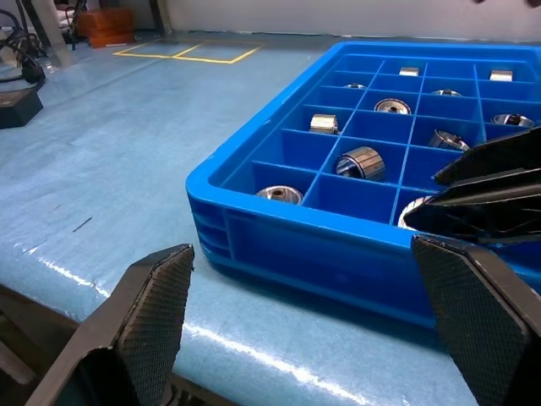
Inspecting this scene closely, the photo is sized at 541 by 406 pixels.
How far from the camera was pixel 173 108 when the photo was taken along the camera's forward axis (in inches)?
16.79

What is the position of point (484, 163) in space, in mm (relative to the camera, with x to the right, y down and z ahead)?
(112, -21, 173)

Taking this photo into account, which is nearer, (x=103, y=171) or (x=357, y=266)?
(x=357, y=266)

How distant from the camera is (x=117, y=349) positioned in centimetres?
6.0

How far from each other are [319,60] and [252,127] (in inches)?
6.98

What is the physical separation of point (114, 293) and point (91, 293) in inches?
6.09

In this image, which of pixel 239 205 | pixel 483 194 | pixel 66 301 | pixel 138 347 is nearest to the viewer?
pixel 138 347

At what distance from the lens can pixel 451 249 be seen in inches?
3.30

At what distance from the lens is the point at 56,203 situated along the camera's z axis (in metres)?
0.274

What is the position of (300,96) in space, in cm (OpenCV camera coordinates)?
(2.7, -9.6, 29.9)

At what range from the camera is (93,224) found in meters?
0.249

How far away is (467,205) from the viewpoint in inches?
5.13

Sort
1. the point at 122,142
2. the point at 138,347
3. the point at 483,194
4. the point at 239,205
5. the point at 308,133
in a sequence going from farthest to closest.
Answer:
the point at 122,142 → the point at 308,133 → the point at 239,205 → the point at 483,194 → the point at 138,347

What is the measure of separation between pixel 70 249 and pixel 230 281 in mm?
120

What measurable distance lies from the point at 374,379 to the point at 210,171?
136mm

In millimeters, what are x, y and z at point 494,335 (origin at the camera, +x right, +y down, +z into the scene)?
(45, 26, 66)

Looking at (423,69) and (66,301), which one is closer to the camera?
(66,301)

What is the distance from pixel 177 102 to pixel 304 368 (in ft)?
1.251

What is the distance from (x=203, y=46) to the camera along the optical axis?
2.271ft

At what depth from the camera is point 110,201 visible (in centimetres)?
27.2

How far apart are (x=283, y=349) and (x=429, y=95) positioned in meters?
0.263

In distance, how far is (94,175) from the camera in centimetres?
30.7

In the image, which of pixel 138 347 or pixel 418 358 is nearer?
pixel 138 347
